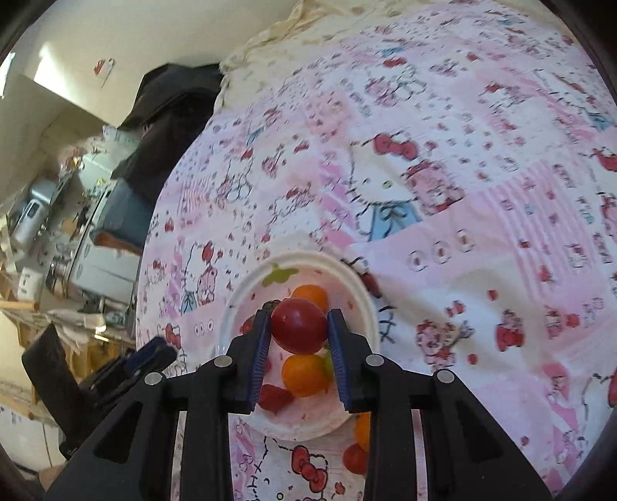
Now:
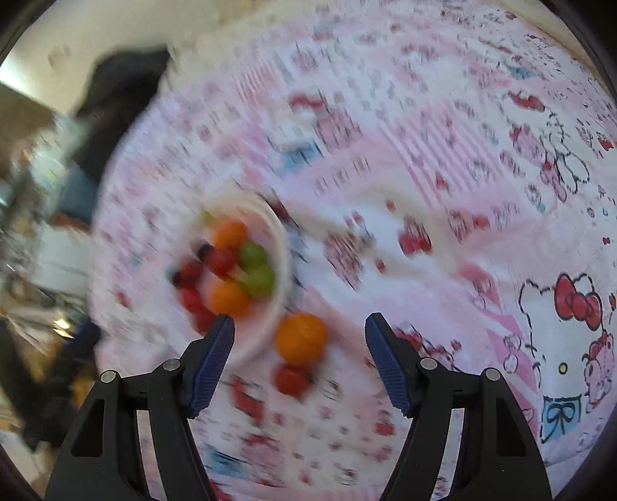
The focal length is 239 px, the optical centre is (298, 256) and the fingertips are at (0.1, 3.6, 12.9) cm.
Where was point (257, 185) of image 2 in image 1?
[339, 246]
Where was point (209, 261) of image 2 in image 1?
[280, 323]
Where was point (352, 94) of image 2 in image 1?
[445, 142]
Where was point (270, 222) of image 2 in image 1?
[354, 292]
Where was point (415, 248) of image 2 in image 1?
[509, 342]
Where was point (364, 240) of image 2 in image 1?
[462, 332]
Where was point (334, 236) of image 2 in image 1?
[429, 322]
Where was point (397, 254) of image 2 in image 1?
[489, 348]
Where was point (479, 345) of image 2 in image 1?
[544, 441]
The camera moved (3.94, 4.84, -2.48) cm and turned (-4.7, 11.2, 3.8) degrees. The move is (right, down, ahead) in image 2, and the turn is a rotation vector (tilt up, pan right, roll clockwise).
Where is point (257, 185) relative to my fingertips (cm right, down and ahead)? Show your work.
Same point in image 1: (339, 246)
Lens distortion: too large to triangulate
Estimated depth ≈ 24.2 cm
Right of the camera ≈ -4.4 cm
Down from the camera ≈ -7.6 cm
From the fingertips = (right, down, depth) - fingertips = (-4.4, -7.6, 24.2) - (0.1, 3.6, 12.9) = (-4.5, -11.2, 11.3) cm
Between the fingers? no
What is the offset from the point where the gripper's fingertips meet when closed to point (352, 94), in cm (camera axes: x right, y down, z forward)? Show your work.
Same point in image 1: (445, 142)
Lens distortion: too large to triangulate
Estimated depth ≈ 22.5 cm
Right of the camera ≈ 6.2 cm
Down from the camera ≈ -18.9 cm
From the fingertips = (right, down, depth) - fingertips = (6.2, -18.9, 22.5) - (0.1, 3.6, 12.9) = (6.1, -22.5, 9.6) cm
Between the fingers? no
